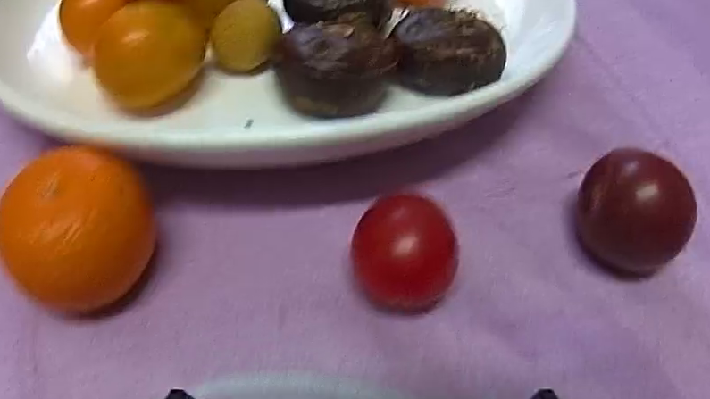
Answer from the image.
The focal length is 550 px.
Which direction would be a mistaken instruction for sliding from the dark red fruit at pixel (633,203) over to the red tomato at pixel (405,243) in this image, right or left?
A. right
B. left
A. right
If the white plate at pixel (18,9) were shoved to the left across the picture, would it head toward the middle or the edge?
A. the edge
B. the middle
A. the edge
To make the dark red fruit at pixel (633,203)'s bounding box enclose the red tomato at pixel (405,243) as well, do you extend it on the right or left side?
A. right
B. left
B. left
